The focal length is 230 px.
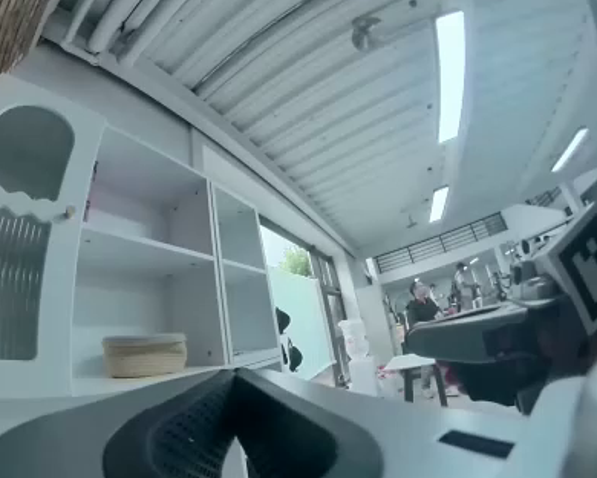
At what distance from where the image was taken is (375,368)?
2679 mm

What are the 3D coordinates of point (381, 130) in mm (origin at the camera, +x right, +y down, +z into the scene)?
(884, -1100, 2337)

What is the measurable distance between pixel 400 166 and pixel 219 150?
2389mm

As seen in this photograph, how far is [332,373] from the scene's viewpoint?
10.538 feet

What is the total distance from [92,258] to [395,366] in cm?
298.3

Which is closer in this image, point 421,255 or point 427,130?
point 427,130

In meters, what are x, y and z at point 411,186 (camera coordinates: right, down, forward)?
(1.764, -0.826, 3.605)

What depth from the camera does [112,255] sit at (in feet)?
1.475

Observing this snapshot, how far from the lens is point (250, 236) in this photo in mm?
994

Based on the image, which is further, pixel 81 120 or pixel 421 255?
pixel 421 255

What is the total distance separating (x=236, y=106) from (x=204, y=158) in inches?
18.78

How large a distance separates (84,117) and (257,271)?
0.735m

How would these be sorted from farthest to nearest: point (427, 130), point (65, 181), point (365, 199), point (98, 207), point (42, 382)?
point (365, 199) → point (427, 130) → point (98, 207) → point (65, 181) → point (42, 382)

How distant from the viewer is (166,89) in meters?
1.103

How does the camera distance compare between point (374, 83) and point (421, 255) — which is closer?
point (374, 83)

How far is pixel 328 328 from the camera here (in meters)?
3.513

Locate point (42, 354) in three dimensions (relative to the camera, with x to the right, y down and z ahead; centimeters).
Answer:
(-36.6, 16.7, 17.7)

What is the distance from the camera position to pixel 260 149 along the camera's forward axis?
2131 millimetres

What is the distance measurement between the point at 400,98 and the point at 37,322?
2.626 metres

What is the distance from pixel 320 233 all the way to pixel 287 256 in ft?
2.419

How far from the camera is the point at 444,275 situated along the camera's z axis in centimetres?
463.9

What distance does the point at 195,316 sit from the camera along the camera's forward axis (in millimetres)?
629

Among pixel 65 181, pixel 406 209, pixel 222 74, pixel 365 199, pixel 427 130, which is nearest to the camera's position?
pixel 65 181
